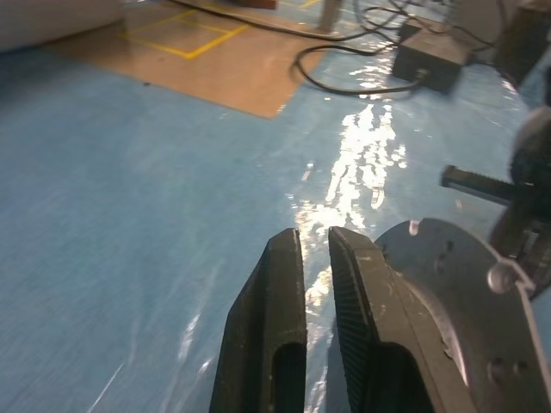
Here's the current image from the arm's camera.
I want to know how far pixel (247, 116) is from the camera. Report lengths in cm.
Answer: 33.5 cm.
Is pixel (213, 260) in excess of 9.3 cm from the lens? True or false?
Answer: True.
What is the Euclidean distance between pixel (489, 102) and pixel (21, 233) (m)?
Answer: About 0.528 m apart.
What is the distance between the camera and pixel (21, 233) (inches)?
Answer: It's roughly 7.6 in from the lens.
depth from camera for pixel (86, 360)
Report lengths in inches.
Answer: Looks like 5.9 in.
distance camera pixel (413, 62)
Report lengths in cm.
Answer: Around 43.6 cm.
